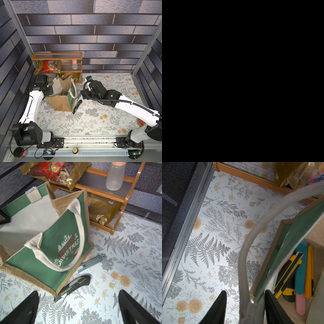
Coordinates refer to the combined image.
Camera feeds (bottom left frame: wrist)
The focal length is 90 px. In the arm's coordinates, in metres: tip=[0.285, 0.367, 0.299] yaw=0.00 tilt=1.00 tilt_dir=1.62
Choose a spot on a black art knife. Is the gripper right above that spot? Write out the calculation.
Black art knife: at (74, 286)
Going straight down, the gripper lands at: (84, 299)
Error right in the picture ~ -0.037 m
Error up in the picture ~ 0.042 m
Picture right, in the arm's axes = (cos(yaw), sin(yaw)) = (cos(0.00), sin(0.00)) = (1.000, 0.000)
Picture up, in the arm's axes = (-sin(yaw), cos(yaw)) = (0.000, 1.000)
Move = error right * picture right + error up * picture up = -0.037 * (1.000, 0.000) + 0.042 * (0.000, 1.000) = (-0.037, 0.042) m
New position = tip + move = (0.285, 0.367) + (-0.037, 0.042) = (0.248, 0.409) m
Distance to move = sqrt((-0.037)**2 + 0.042**2) = 0.056 m
Lined up (within 0.02 m)? 0.056 >= 0.02, so no
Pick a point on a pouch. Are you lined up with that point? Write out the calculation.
Pouch: at (31, 263)
Going straight down, the gripper lands at: (84, 299)
Error right in the picture ~ -0.100 m
Error up in the picture ~ 0.056 m
Picture right, in the arm's axes = (cos(yaw), sin(yaw)) = (cos(0.00), sin(0.00)) = (1.000, 0.000)
Picture up, in the arm's axes = (-sin(yaw), cos(yaw)) = (0.000, 1.000)
Move = error right * picture right + error up * picture up = -0.100 * (1.000, 0.000) + 0.056 * (0.000, 1.000) = (-0.100, 0.056) m
New position = tip + move = (0.285, 0.367) + (-0.100, 0.056) = (0.185, 0.423) m
Distance to move = sqrt((-0.100)**2 + 0.056**2) = 0.115 m
Lined up (within 0.02 m)? 0.115 >= 0.02, so no
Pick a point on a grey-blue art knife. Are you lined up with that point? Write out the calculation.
Grey-blue art knife: at (89, 263)
Going straight down, the gripper lands at: (84, 299)
Error right in the picture ~ 0.027 m
Error up in the picture ~ 0.125 m
Picture right, in the arm's axes = (cos(yaw), sin(yaw)) = (cos(0.00), sin(0.00)) = (1.000, 0.000)
Picture up, in the arm's axes = (-sin(yaw), cos(yaw)) = (0.000, 1.000)
Move = error right * picture right + error up * picture up = 0.027 * (1.000, 0.000) + 0.125 * (0.000, 1.000) = (0.027, 0.125) m
New position = tip + move = (0.285, 0.367) + (0.027, 0.125) = (0.312, 0.492) m
Distance to move = sqrt(0.027**2 + 0.125**2) = 0.128 m
Lined up (within 0.02 m)? 0.128 >= 0.02, so no
